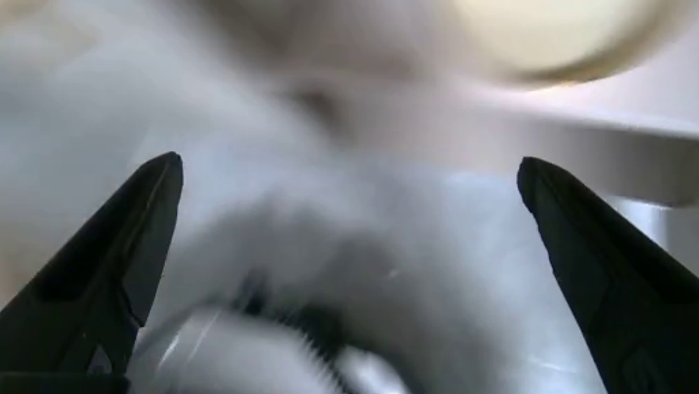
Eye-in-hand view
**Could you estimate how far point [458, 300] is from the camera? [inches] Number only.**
26.3

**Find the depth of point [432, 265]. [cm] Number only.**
67.9

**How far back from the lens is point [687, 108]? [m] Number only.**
0.257

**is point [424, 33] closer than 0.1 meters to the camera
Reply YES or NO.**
NO

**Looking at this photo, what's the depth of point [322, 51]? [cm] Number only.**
31.2

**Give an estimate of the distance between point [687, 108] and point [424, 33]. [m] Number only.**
0.156

